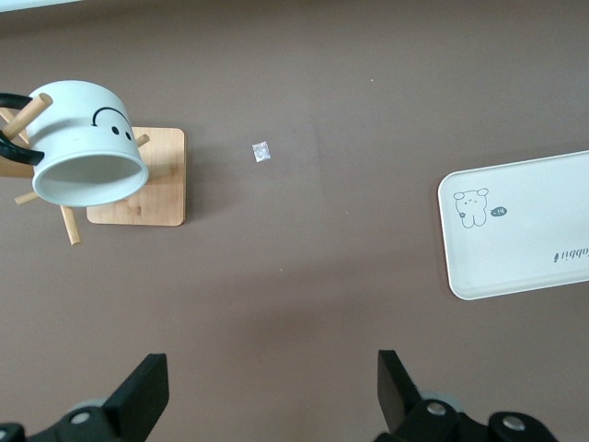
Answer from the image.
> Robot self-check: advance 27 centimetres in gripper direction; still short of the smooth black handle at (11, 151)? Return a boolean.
false
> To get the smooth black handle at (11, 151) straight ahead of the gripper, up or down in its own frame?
up
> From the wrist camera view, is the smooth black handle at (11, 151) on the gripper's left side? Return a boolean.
true
